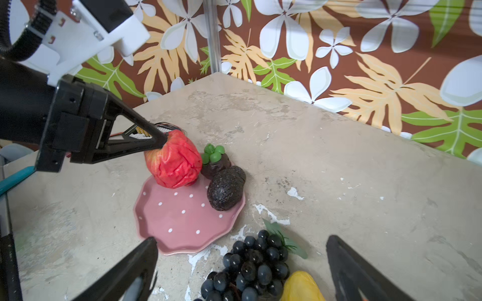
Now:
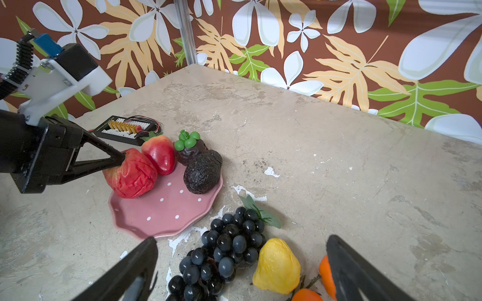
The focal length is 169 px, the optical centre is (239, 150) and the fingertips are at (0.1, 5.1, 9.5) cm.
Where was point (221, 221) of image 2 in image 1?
[243, 244]
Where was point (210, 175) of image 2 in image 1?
[234, 193]
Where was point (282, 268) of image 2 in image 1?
out of view
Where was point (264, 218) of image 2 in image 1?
[288, 245]
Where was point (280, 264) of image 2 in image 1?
out of view
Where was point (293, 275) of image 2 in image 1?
out of view
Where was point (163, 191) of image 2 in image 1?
[184, 202]
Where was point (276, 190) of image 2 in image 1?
[300, 214]
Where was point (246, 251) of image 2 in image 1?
[271, 283]
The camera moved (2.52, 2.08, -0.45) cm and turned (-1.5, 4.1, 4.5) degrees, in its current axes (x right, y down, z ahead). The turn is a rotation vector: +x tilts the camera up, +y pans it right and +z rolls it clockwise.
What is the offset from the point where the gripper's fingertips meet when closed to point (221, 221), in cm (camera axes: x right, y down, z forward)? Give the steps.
Same point in image 1: (243, 244)
Lens distortion: small
Without the rotation = (243, 244) rotated by (1.5, -4.1, -4.5) degrees = (238, 238)
Disparity in x = 238 − 221 = 17 px
Pixels from centre = 238 − 239 = -1 px
Depth = (focal length × move right − pixels from centre × move ahead) ÷ disparity = (169 × 2.52 − (-1) × (-0.45)) ÷ 17 = (425.88 − 0.45) ÷ 17 = 425.43 ÷ 17 = 25.0 cm
Right of the camera ≈ -2.8 cm
Down from the camera ≈ 9.9 cm
Offset = (right, down, depth) − fingertips = (-2.8, 9.9, 25.0) − (0.1, 5.1, 9.5) = (-2.9, 4.8, 15.5) cm
If I closed now, would that point be between the fingertips? no
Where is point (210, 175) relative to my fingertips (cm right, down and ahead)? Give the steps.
Same point in image 1: (234, 193)
Lens distortion: small
Without the rotation = (234, 193) rotated by (1.5, -4.1, -4.5) degrees = (225, 189)
Disparity in x = 225 − 210 = 15 px
Pixels from centre = 225 − 239 = -14 px
Depth = (focal length × move right − pixels from centre × move ahead) ÷ disparity = (169 × 2.52 − (-14) × (-0.45)) ÷ 15 = (425.88 − 6.3) ÷ 15 = 419.58 ÷ 15 = 28.0 cm
Right of the camera ≈ -4.9 cm
Down from the camera ≈ 3.9 cm
Offset = (right, down, depth) − fingertips = (-4.9, 3.9, 28.0) − (0.1, 5.1, 9.5) = (-5.0, -1.2, 18.5) cm
If I closed now, would that point be between the fingertips? no
